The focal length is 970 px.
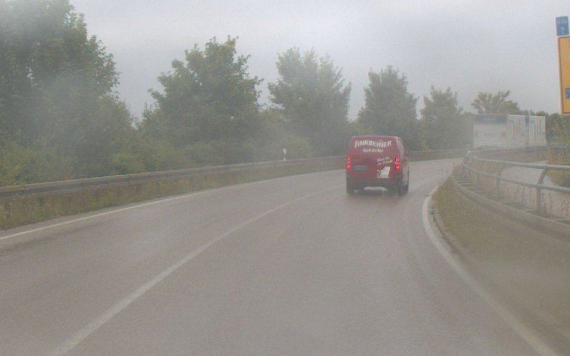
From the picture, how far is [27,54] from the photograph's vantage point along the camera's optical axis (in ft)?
103

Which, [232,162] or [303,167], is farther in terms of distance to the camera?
[303,167]

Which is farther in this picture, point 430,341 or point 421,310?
point 421,310

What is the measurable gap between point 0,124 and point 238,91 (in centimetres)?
1899

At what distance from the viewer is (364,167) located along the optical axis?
104 feet

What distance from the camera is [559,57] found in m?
48.3

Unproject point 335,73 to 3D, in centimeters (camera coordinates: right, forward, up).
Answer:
(356, 6809, 701)

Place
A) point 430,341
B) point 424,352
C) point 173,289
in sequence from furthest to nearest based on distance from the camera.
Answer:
point 173,289 > point 430,341 > point 424,352

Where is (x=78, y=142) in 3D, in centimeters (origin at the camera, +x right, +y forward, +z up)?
(-660, 3093, 107)

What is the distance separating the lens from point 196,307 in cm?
961

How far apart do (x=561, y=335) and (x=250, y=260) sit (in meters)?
5.83

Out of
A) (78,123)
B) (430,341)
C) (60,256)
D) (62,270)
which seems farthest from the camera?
(78,123)

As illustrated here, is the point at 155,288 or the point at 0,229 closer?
the point at 155,288

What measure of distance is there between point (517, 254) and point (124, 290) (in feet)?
16.3

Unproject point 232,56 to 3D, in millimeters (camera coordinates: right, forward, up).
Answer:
(-2777, 51106, 6125)

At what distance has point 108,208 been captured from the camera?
79.9 feet

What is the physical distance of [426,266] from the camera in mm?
13106

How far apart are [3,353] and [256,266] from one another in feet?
19.1

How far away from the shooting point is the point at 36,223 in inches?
762

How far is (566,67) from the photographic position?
159 feet

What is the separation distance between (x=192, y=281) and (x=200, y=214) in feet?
36.1

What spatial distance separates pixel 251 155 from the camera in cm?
4939

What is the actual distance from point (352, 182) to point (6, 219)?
14.3m
